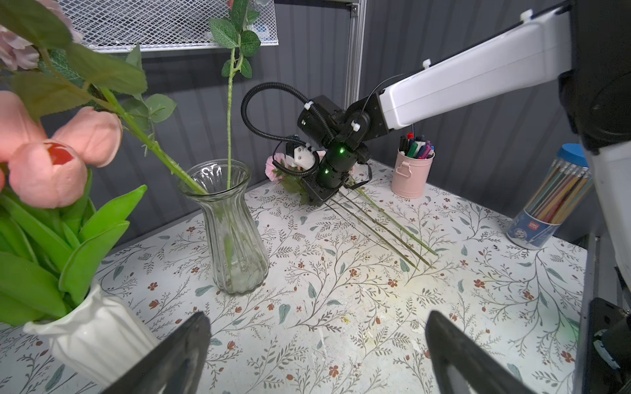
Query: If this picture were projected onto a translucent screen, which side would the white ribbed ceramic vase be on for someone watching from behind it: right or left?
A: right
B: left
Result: A
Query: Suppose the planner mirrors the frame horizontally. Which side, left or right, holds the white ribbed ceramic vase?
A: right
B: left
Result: A
